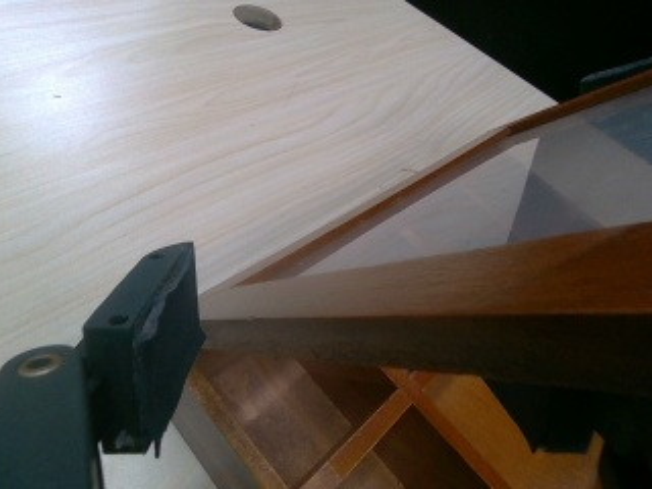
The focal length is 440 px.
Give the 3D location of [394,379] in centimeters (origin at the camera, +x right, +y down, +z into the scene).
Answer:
(3.4, 6.8, 22.7)

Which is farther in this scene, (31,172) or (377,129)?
(377,129)

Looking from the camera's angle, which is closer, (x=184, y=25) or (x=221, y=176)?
(x=221, y=176)

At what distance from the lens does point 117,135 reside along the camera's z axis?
0.273 metres

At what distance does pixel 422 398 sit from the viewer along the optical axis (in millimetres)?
226

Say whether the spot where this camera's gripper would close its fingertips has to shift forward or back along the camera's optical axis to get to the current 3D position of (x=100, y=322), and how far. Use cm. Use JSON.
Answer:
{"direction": "back", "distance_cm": 4.7}

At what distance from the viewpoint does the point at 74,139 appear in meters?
0.259

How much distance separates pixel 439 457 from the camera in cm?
21.2

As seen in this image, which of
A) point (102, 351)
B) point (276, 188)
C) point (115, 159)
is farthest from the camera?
point (276, 188)

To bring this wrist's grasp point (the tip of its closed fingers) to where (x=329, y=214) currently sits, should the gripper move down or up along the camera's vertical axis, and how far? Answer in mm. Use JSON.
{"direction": "up", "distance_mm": 27}

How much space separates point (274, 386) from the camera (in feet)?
0.677

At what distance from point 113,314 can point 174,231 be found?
7.15 inches

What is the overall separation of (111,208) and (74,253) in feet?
0.116

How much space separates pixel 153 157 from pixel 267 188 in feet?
0.246

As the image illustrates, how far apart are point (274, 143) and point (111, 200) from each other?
0.125 metres

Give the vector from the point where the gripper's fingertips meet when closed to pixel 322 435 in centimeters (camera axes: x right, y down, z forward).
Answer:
(-0.1, 7.9, 8.6)

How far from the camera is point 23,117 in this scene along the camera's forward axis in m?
0.256

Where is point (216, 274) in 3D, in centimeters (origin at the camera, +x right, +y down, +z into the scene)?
(-5.9, 1.6, 23.6)

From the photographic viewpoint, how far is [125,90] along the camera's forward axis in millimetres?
301

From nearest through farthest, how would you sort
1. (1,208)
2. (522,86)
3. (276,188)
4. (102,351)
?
(102,351) < (1,208) < (276,188) < (522,86)

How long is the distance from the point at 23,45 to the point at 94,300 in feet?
0.720

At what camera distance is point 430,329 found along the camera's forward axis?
7.0cm

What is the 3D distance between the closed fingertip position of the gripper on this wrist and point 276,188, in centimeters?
18.6

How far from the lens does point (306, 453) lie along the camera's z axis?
19.3 centimetres

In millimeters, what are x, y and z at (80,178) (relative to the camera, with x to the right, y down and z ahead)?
(-142, -38, 243)

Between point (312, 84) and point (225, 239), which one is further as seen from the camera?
point (312, 84)

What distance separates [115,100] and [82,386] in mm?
284
